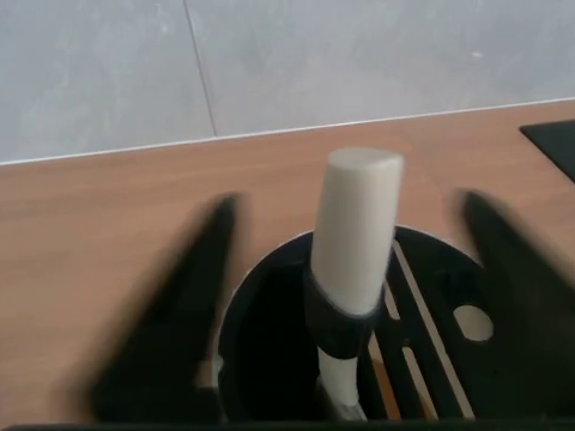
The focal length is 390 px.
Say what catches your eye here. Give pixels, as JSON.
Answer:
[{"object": "cream-handled utensil", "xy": [352, 240]}]

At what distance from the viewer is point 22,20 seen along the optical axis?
490mm

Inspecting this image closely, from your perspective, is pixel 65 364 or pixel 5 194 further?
pixel 5 194

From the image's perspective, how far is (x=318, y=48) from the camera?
0.572 meters

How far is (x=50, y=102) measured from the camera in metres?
0.560

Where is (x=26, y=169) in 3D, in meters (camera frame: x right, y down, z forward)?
(-0.367, -0.065, 0.586)

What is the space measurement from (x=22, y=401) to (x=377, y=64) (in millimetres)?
592

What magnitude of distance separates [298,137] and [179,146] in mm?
184

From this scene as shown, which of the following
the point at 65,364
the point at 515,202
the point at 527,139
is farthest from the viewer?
the point at 527,139

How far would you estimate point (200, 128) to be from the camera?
2.044 ft

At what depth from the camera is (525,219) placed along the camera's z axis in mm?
465

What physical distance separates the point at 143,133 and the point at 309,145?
0.252 meters

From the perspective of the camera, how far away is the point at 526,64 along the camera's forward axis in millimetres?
634

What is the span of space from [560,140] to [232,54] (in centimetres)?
51.9

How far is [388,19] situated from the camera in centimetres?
55.8

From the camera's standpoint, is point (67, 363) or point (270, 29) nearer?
point (67, 363)

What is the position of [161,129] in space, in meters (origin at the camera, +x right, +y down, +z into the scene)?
(-0.191, -0.130, 0.615)

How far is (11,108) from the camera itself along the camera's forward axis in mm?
556
